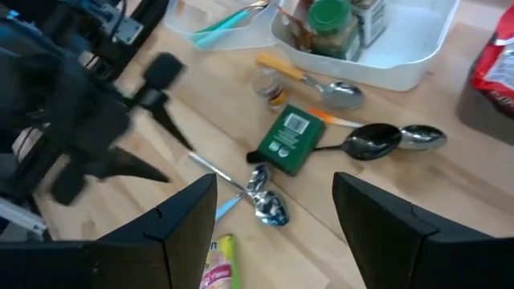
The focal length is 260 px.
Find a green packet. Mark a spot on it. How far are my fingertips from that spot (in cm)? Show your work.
Where the fingertips would meet: at (281, 187), depth ≈ 10.9 cm
Green packet: at (293, 136), depth ≈ 33.7 cm
Forward = object depth - fingertip depth = 33.7 - 10.9 = 22.8 cm
Right of the fingertips ≈ 3.8 cm
Down from the fingertips ≈ -2.8 cm
Straight-line distance = √(forward² + right² + down²) = √(22.8² + 3.8² + (-2.8)²) = 23.3 cm
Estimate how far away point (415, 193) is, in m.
0.293
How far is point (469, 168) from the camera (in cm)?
28.0
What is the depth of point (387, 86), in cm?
32.8
